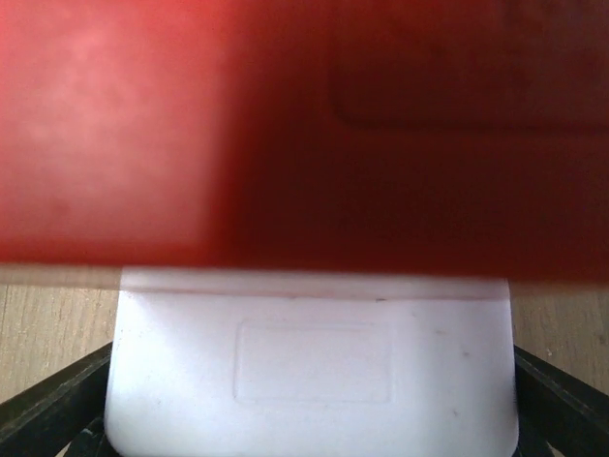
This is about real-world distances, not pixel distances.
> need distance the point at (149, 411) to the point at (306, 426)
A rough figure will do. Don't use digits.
One inch.
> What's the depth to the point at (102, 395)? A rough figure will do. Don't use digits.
Three inches.
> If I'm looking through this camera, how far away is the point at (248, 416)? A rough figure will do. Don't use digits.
Three inches.
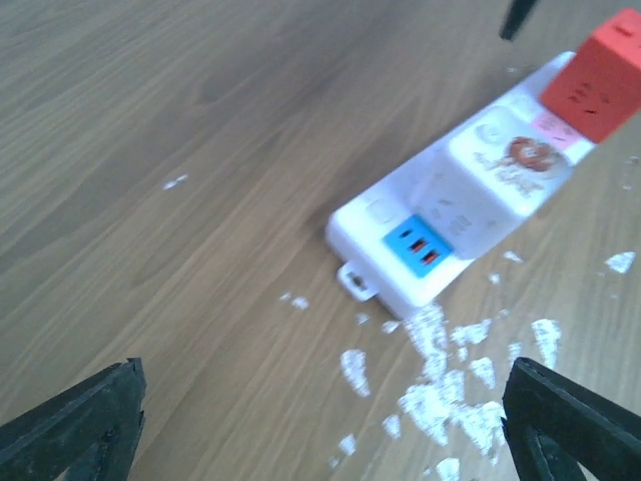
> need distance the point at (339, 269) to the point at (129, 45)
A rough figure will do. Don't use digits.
Eleven inches.
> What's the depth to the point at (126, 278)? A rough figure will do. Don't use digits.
Nine inches.
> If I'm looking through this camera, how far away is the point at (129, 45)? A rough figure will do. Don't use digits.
Thirteen inches.
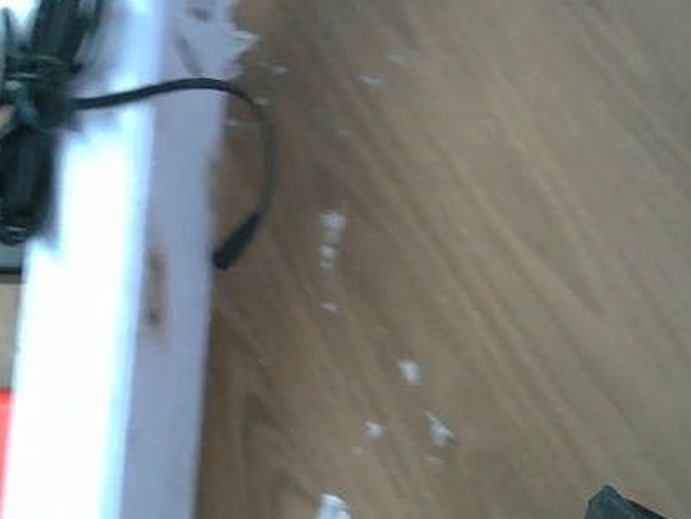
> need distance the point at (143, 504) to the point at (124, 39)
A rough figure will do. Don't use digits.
Five inches.
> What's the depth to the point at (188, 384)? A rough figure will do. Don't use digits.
Eight inches.
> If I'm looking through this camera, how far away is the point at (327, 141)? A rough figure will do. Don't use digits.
Twelve inches.
